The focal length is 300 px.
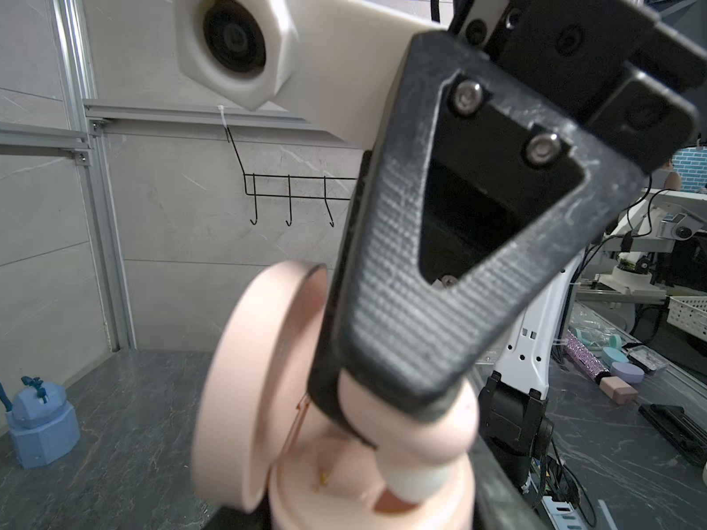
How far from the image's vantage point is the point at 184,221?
2.238 feet

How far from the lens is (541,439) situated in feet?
1.139

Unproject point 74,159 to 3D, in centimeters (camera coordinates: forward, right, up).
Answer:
(61.7, -54.3, 19.4)

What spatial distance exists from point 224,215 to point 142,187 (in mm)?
178

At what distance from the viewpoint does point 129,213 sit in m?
0.683

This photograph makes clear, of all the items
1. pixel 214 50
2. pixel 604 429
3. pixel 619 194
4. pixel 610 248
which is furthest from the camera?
pixel 610 248

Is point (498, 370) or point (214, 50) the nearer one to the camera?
point (214, 50)

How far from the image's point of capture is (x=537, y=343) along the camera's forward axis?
0.351 metres

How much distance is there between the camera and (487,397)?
375mm

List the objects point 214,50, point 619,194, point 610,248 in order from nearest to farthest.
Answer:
point 619,194
point 214,50
point 610,248

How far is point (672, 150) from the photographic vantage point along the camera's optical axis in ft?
0.202

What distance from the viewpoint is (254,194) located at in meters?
0.652

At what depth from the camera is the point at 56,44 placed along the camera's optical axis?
0.563 meters

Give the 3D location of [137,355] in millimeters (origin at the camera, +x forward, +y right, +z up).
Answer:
(689, -463, -182)

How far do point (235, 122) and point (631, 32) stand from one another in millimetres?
639

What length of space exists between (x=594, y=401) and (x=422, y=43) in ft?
2.433

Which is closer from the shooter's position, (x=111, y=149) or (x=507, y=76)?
(x=507, y=76)

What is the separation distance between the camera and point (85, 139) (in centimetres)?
61.1

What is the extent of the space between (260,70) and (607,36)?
9.6 centimetres

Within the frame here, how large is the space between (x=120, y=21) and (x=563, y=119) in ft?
2.657

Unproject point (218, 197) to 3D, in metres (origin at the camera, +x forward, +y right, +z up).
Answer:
(0.661, -0.290, 0.138)

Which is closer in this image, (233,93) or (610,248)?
(233,93)

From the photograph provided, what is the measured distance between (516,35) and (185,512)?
534 millimetres
